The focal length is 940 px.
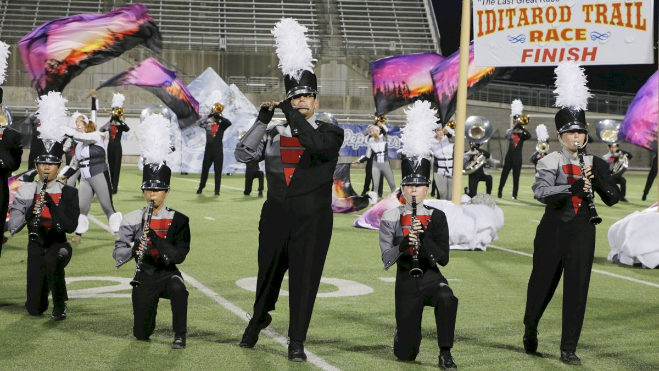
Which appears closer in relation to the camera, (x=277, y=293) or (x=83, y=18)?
(x=277, y=293)

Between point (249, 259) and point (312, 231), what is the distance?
4.28 m

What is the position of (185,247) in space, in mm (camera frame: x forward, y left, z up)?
(5629, 866, -373)

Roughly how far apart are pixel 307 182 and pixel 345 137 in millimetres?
25087

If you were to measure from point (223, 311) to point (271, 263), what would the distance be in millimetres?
1374

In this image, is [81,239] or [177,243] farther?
[81,239]

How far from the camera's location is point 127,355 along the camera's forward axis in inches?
206

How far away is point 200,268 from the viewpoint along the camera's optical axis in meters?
8.72

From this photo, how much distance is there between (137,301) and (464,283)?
11.6 feet

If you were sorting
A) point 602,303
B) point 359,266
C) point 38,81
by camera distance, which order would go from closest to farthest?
point 602,303, point 359,266, point 38,81

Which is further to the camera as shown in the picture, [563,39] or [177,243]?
[563,39]

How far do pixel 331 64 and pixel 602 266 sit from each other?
26.8m

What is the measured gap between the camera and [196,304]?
6.87 metres

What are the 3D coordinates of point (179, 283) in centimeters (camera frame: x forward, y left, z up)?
(555, 89, -58)

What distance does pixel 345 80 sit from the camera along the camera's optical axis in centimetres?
3512

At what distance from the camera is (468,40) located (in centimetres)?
1050

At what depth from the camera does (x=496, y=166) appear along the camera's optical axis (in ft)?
106

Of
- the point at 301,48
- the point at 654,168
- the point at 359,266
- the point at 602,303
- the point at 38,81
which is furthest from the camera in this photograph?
the point at 654,168

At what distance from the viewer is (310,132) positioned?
195 inches

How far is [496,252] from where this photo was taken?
10.6m

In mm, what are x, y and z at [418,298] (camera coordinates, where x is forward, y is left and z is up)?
(5168, -489, -621)

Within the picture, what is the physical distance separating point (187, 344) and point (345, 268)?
3614 mm

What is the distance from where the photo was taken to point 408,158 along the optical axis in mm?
5539
